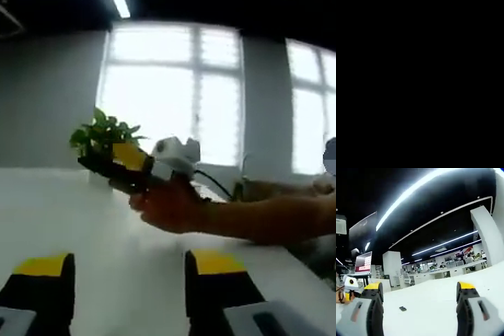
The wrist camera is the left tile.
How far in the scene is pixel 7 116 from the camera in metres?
2.596

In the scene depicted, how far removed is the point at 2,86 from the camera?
2605 millimetres

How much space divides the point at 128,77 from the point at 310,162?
2.500m

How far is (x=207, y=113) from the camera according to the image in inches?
103.04

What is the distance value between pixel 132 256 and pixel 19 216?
244 millimetres

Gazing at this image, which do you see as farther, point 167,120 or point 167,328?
point 167,120

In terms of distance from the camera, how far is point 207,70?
2.616m

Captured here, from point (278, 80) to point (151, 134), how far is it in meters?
1.734

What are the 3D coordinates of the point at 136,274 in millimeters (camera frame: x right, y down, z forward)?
(-33, 130, 260)

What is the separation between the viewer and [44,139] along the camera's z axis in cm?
258.5

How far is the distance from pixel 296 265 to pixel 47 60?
10.959ft

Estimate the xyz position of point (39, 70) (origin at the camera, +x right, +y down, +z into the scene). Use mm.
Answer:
(-1707, -1323, 2597)

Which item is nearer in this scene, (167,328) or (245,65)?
(167,328)

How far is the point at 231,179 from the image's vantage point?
2.544 m

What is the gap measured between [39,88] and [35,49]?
0.685 metres

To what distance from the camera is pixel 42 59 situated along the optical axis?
2598 millimetres

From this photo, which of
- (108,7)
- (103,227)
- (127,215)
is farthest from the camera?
(108,7)

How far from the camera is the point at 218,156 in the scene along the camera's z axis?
2604mm

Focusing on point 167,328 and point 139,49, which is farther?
point 139,49

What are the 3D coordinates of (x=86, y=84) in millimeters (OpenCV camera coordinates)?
(-991, -1025, 2593)

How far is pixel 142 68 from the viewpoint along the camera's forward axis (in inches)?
104.63

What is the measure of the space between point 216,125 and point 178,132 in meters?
0.444

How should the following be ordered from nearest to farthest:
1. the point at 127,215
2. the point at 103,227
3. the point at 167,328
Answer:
the point at 167,328
the point at 103,227
the point at 127,215
